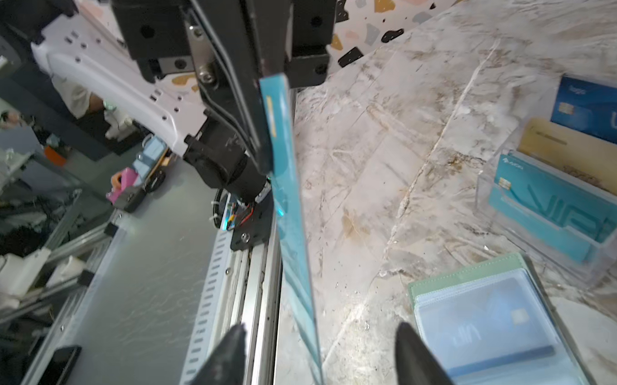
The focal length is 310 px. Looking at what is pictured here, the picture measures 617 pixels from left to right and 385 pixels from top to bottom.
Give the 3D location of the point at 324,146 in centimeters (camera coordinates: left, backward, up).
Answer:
(-2.7, -50.8, 7.4)

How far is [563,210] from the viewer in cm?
23.5

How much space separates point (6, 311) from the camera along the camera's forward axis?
815mm

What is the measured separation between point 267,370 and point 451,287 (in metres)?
0.214

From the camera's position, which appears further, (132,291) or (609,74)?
(132,291)

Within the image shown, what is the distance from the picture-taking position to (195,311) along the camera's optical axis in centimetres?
46.3

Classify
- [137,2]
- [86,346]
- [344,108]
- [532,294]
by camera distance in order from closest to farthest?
1. [137,2]
2. [532,294]
3. [344,108]
4. [86,346]

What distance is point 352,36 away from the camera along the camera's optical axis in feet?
2.092

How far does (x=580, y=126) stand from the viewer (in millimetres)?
248

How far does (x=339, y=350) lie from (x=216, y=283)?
0.740ft

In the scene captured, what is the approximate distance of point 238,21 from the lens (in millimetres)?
107

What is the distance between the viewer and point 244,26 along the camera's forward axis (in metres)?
0.107

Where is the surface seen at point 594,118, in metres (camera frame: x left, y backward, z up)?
(-0.235, -0.236, 0.057)

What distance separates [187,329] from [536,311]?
16.42 inches

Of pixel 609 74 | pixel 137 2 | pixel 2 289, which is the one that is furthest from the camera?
pixel 2 289

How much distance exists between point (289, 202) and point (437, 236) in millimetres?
259

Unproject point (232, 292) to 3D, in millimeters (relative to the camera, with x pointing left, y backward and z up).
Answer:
(104, -438, -128)

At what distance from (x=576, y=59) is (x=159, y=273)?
0.682 meters

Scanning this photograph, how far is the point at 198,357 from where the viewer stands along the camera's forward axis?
1.355 feet

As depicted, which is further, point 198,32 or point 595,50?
point 595,50

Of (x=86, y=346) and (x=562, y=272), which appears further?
(x=86, y=346)

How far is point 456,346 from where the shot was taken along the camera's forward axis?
0.254 meters

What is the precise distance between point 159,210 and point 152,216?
2.0 cm
